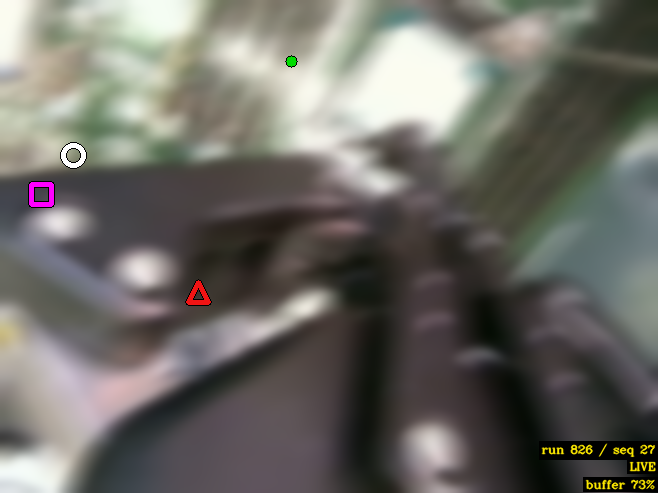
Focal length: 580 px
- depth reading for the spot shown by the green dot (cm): 22.4
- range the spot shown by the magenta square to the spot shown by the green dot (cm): 16.2
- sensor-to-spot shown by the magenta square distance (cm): 7.7
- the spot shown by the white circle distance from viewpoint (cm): 26.1
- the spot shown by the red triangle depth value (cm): 10.2
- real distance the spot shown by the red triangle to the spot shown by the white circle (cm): 19.0
